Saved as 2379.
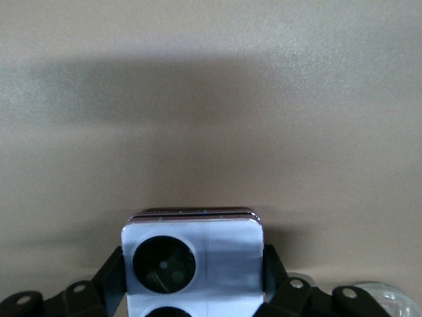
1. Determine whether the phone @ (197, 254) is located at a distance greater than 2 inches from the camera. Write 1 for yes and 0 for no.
1
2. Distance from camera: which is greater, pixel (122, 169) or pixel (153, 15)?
Pixel (122, 169).
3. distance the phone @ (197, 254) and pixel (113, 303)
1.8 inches.
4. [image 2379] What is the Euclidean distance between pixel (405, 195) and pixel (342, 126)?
2.1 inches.
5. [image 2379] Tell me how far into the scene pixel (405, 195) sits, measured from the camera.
5.4 inches.
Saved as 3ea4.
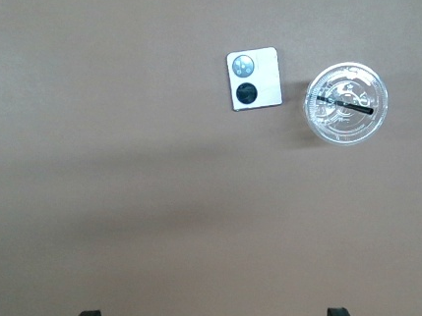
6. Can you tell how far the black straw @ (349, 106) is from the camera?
17.4 inches.
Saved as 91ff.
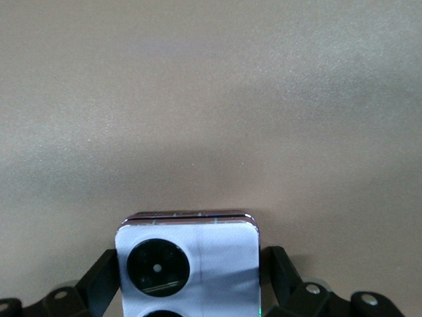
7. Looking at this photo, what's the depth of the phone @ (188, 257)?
5.0 inches.
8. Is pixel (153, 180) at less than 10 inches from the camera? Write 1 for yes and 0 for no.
1
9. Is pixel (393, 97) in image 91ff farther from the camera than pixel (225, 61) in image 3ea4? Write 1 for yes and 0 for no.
0
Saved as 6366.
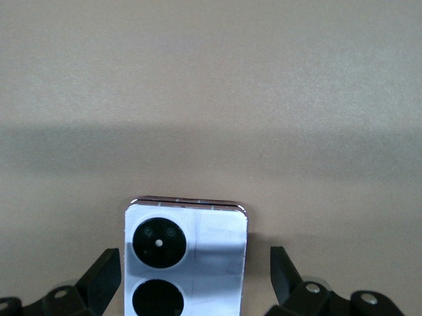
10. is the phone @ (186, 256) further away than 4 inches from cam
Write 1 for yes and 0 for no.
1
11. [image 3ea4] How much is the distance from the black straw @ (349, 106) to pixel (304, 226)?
9.7 inches.
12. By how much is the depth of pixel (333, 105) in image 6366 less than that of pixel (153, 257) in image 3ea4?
19.4 inches.
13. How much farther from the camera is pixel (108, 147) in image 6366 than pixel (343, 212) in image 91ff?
0.9 inches.
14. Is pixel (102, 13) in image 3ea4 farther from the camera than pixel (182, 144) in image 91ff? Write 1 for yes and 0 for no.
1
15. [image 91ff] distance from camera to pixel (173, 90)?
5.2 inches.
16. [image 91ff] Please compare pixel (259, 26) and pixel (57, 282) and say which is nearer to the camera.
Pixel (259, 26).
